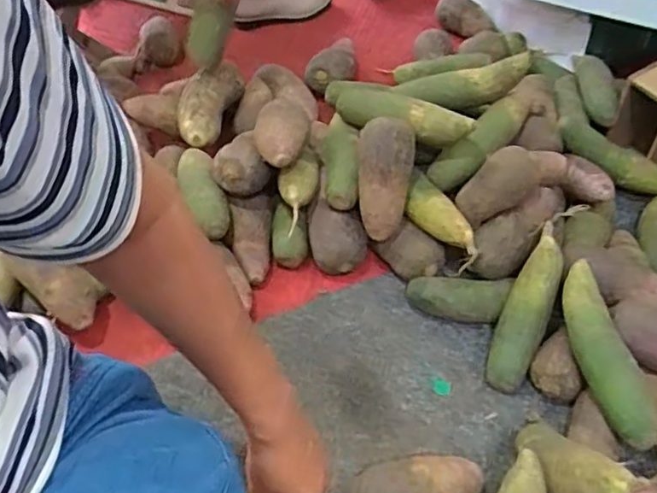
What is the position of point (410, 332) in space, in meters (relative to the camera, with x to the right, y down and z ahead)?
(0.110, 0.114, 0.798)

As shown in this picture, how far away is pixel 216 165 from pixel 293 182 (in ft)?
0.349

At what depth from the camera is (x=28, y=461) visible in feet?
0.999

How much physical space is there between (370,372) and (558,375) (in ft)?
0.735

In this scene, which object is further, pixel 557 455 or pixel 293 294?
pixel 293 294

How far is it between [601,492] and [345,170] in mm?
491

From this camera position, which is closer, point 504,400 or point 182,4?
point 504,400

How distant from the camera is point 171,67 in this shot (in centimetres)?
118.2

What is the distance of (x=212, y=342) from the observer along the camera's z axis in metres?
0.412

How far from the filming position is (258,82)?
1033 millimetres

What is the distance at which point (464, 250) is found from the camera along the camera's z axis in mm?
775

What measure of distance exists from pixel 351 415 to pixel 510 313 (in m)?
0.231

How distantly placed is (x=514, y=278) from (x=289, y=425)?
0.428 meters

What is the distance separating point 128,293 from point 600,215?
67.2cm

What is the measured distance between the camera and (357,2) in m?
1.371

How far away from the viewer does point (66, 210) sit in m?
0.251

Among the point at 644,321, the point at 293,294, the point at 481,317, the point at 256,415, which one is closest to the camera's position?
the point at 256,415

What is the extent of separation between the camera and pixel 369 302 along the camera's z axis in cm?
82.3

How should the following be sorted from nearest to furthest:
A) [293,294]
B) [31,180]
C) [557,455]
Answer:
[31,180]
[557,455]
[293,294]

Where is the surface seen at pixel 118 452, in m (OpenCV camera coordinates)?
(-0.115, 0.112, 0.334)

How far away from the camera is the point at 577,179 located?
0.824 m

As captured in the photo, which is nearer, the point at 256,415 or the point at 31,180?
the point at 31,180

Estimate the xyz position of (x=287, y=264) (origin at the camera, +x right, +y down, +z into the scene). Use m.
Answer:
(-0.058, 0.025, 0.862)
